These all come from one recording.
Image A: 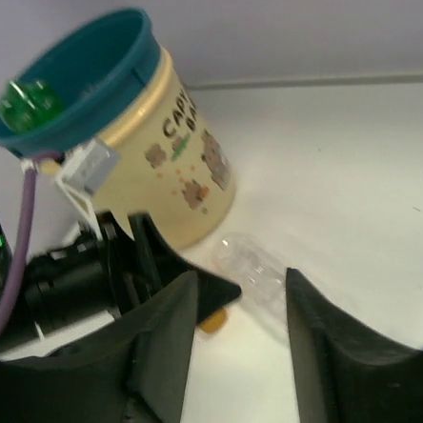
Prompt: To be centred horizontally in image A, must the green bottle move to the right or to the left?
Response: right

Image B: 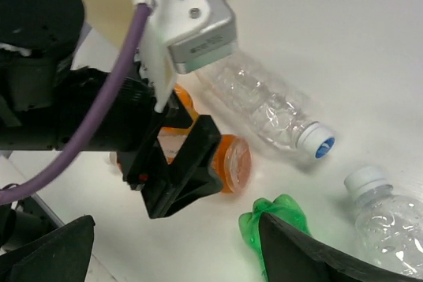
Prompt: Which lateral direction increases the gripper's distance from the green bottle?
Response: left

